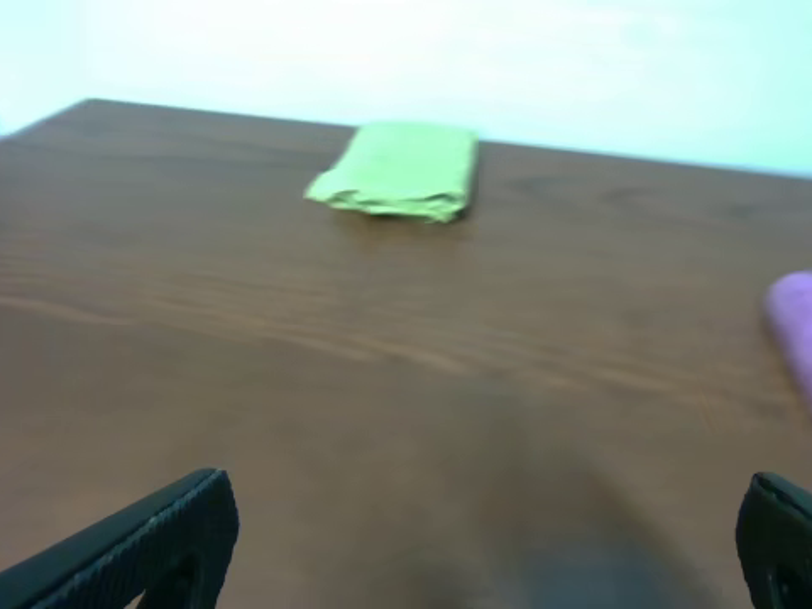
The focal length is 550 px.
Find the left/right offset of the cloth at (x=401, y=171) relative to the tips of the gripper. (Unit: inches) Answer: left: 3 inches
